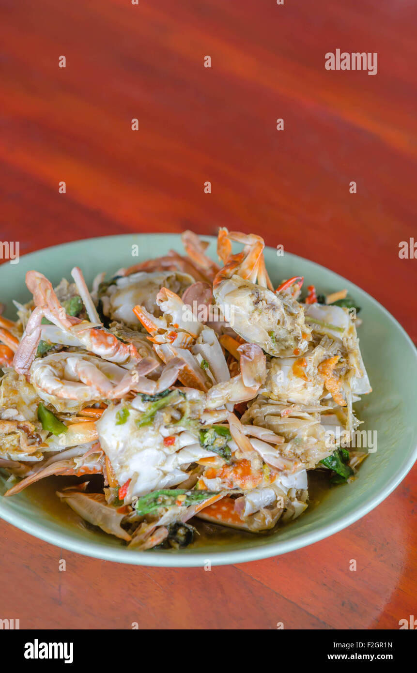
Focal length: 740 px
How wide is the white crab meat at (146, 451) from the gripper's point of view, in cm? 5.0 cm.
What width must the gripper clear to close on the chopped vegetable at (170, 499), in cm? 0.9 cm.
What's the span of the chopped vegetable at (170, 499) along its longest direction, in cm? 4.3 cm.
Is the chopped vegetable at (170, 499) or is the crab leg at (84, 294) the farther one from the camera? The crab leg.
Before I do anything, I need to know how wide the crab leg at (84, 294) is. Use cm. 0.6 cm.
Estimate how far the white crab meat at (146, 451) lies from the orange crab shell piece at (223, 513) in the physical scene. Use cm. 5.9 cm.
How much does the crab leg at (84, 294) measure along its longest side, in cm? 3.7 cm.
